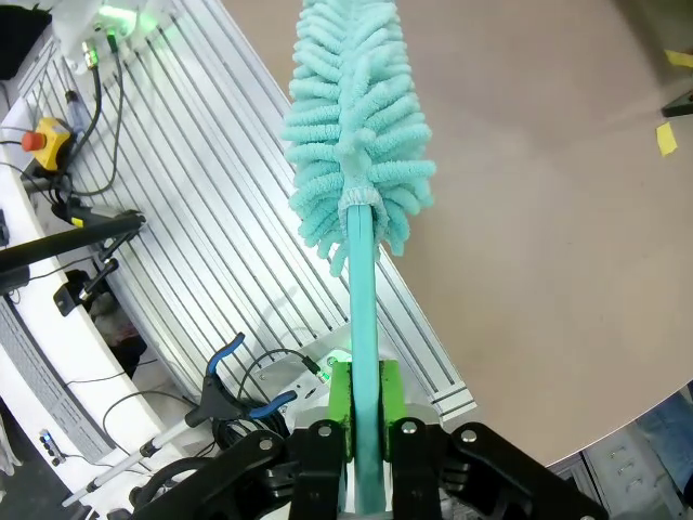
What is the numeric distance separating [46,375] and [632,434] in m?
1.92

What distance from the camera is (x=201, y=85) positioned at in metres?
0.53

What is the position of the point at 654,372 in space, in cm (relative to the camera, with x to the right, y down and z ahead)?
(41.0, 13.6, 38.7)

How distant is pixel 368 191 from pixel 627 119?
0.38 metres

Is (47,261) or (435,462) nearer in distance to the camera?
(435,462)

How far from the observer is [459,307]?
41.4 centimetres

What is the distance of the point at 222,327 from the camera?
636 millimetres

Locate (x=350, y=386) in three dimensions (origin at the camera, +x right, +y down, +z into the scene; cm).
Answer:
(0.2, 4.0, 12.9)

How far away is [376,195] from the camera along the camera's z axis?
139 mm

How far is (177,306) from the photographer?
25.34 inches

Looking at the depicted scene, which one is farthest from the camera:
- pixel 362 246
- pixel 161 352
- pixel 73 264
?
pixel 161 352

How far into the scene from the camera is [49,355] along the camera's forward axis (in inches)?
24.11

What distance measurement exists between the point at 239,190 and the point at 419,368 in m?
0.39

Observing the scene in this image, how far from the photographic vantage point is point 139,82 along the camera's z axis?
1.783 feet

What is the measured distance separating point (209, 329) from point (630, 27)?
0.76m

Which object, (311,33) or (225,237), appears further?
(225,237)

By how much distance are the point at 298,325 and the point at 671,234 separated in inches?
21.40

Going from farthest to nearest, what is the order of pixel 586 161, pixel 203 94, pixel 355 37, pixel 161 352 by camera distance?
pixel 161 352
pixel 203 94
pixel 586 161
pixel 355 37

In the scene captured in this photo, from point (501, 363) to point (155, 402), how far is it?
59.0 cm

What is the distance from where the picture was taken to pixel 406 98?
15.0 cm

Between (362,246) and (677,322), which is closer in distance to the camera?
(362,246)

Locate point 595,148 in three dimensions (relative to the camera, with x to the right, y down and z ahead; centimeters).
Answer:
(26.5, -12.7, 34.0)

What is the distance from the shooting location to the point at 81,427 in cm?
63.6
